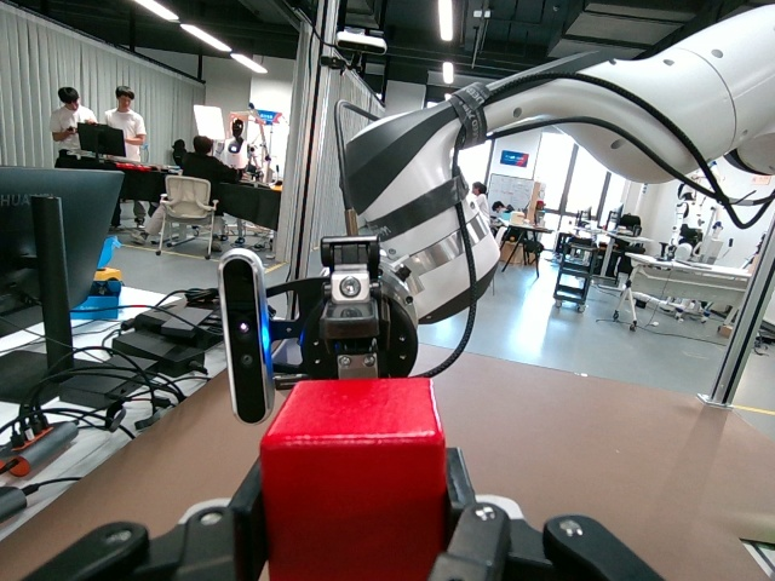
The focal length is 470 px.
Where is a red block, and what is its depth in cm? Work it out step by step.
Location: (352, 485)
Opposite edges: (262, 479), (446, 479)
Size in pixels = 446 − 262 = 184 px
Actual size ≈ 5.0 cm
Depth = focal length × actual size ÷ size in pixels = 470 × 5.0 ÷ 184 = 12.8 cm
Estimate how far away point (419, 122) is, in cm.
39.3
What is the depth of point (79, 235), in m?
0.971
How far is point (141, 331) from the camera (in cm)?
107.7
